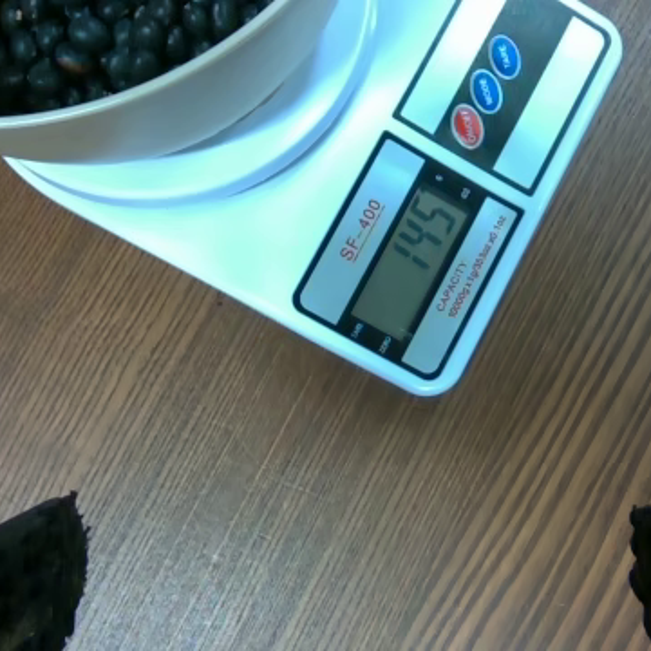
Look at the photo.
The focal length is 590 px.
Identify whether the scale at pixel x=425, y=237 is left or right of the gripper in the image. right
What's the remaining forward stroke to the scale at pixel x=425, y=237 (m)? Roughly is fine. 0.12 meters
